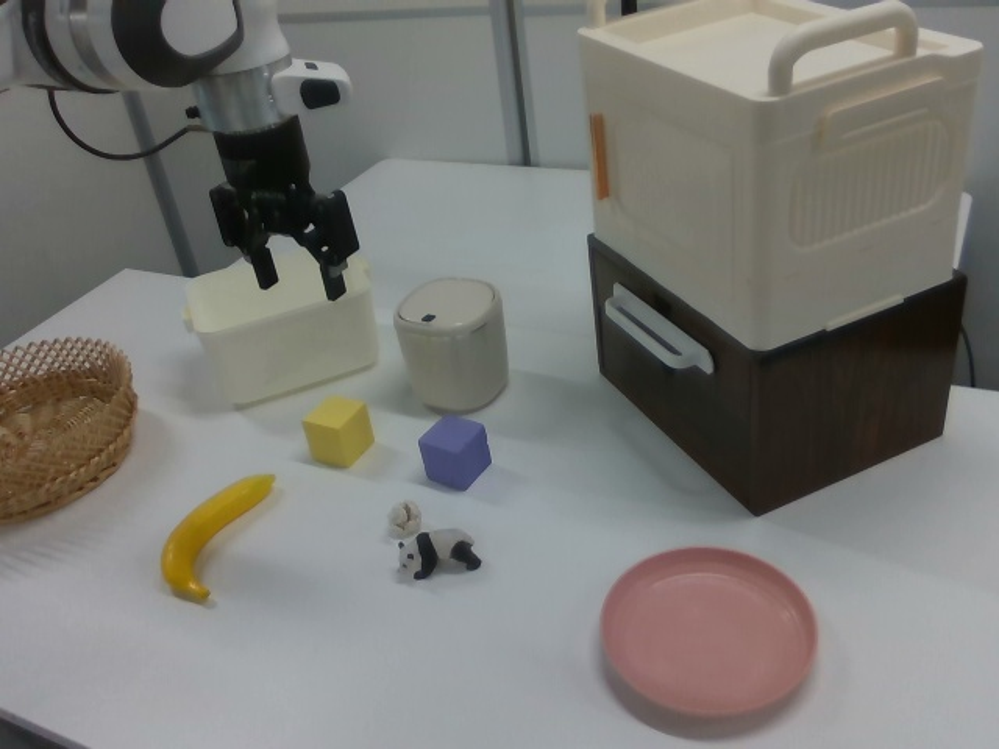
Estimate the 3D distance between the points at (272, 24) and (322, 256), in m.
0.20
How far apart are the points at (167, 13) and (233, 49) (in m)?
0.07
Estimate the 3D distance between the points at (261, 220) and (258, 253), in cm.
4.9
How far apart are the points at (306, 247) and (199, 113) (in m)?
0.14
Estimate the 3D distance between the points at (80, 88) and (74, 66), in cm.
3.8
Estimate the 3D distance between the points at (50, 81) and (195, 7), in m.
0.14
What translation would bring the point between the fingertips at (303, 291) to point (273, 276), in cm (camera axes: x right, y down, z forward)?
-3.3, -1.6, 2.0
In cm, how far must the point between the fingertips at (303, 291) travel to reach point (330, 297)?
4.5
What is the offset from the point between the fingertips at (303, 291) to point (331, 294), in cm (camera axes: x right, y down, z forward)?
3.3, 0.6, -3.4
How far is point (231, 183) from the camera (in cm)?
83.1
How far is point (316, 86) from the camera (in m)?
0.80
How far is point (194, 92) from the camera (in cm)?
78.8
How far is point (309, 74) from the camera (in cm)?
79.2
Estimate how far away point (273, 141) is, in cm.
80.6
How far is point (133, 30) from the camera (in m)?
0.66
